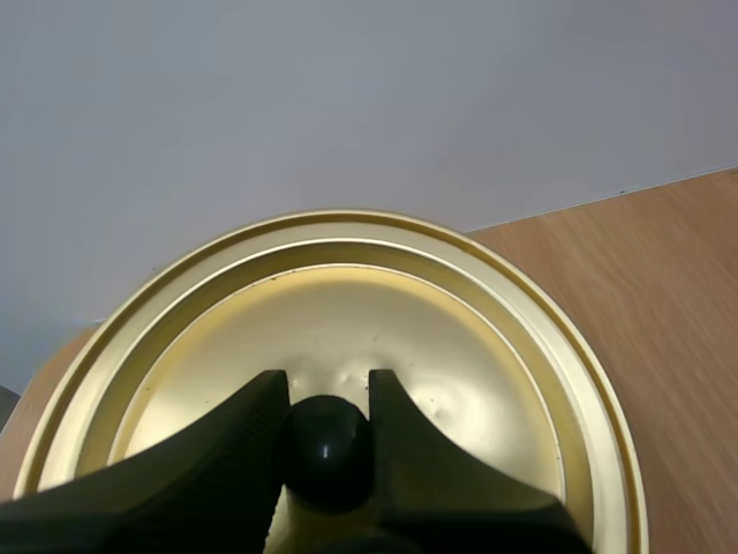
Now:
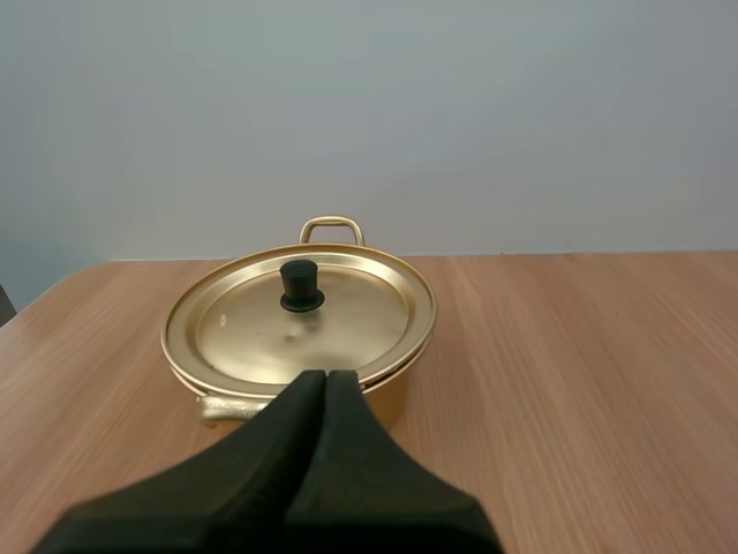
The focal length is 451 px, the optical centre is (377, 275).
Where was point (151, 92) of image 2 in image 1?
[18, 103]
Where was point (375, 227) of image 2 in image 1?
[427, 204]
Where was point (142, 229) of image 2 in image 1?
[111, 283]
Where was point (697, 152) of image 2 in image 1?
out of view
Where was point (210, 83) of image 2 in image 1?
[101, 61]
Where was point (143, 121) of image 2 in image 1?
[33, 150]
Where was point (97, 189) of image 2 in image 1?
[27, 254]
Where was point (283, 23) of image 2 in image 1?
out of view
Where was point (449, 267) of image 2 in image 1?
[550, 239]
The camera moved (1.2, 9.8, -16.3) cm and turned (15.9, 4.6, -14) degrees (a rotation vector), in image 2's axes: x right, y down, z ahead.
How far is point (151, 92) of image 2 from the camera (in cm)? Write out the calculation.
Match in image 1: (18, 103)
Lens distortion: small
Without the rotation = (18, 103) rotated by (-15.9, -4.6, 14) degrees = (29, 147)
Shift in x = 29 - 151 = -122 px
Pixels from centre = 29 - 377 = -348 px
Depth = (focal length * move right - pixels from centre * move ahead) / shift = (451 * 1.2 - (-348) * (-16.3)) / (-122) = (541.2 - 5672.4) / (-122) = -5131.2 / (-122) = 42.1 cm
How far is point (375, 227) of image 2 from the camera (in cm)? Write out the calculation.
Match in image 1: (427, 204)
Lens distortion: small
Without the rotation = (427, 204) rotated by (-15.9, -4.6, 14) degrees = (391, 339)
Shift in y = 339 - 227 = 112 px
Pixels from centre = 339 - 275 = 64 px
Depth = (focal length * move down - pixels from centre * move ahead) / shift = (451 * 9.8 - 64 * (-16.3)) / 112 = (4419.8 - (-1043.2)) / 112 = 5463 / 112 = 48.8 cm
